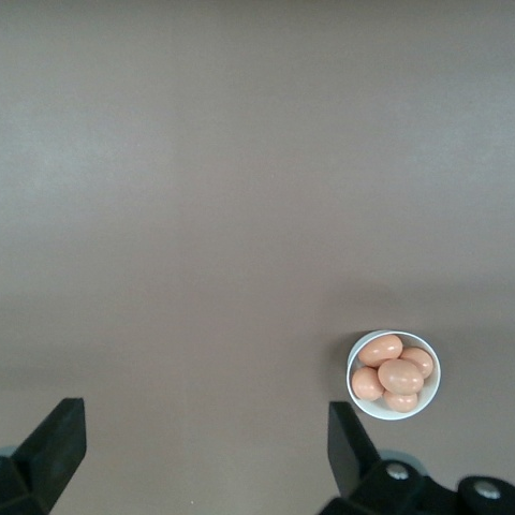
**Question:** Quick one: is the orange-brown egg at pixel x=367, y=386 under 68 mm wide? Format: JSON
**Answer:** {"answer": true}

